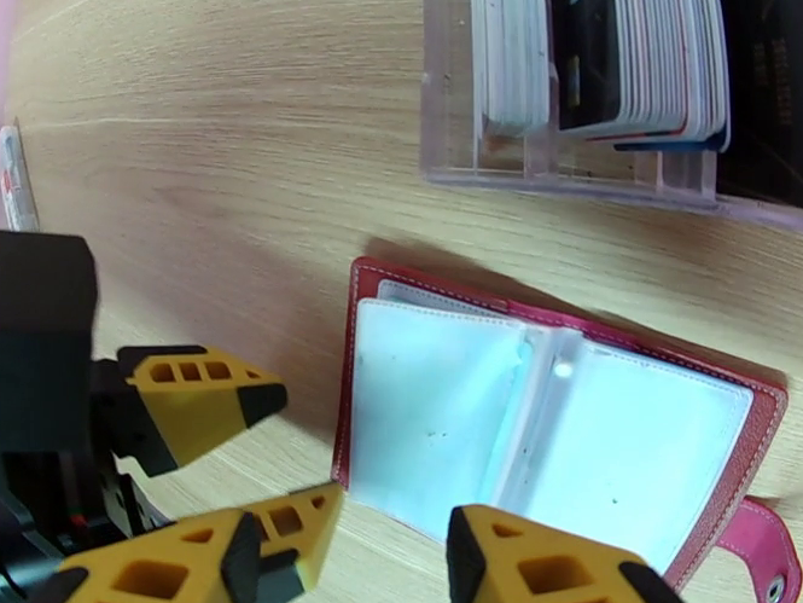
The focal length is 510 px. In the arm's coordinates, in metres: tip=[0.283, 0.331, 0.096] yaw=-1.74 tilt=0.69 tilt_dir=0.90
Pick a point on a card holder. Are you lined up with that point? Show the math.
Card holder: pixel (560, 444)
Going straight down, the gripper lands at: (499, 398)
Gap right in the image ~ 0.022 m
Gap up in the image ~ -0.012 m
Image right, in the arm's axes = (cos(yaw), sin(yaw)) = (cos(-1.74), sin(-1.74)) = (-0.168, -0.986)
Image up, in the arm's axes = (-sin(yaw), cos(yaw)) = (0.986, -0.168)
Move = gap right * image right + gap up * image up = 0.022 * (-0.168, -0.986) + (-0.012) * (0.986, -0.168) = (-0.016, -0.020) m
Goal = tip + move = (0.283, 0.331) + (-0.016, -0.020) = (0.267, 0.311) m
Distance to move = sqrt((-0.016)**2 + (-0.020)**2) = 0.026 m
Lined up (within 0.02 m)? 0.026 >= 0.02, so no
